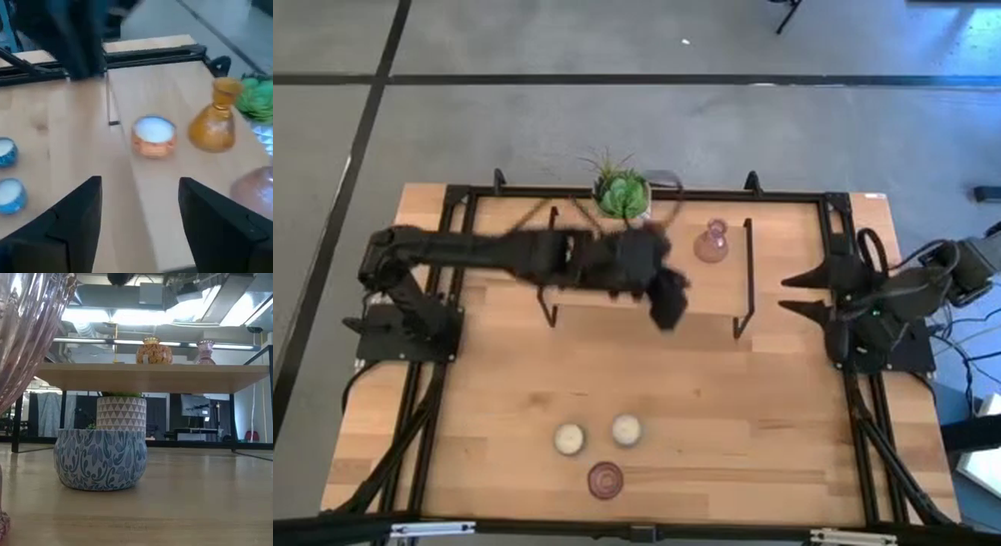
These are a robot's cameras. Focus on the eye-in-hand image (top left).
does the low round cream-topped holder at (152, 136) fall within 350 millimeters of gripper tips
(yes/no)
yes
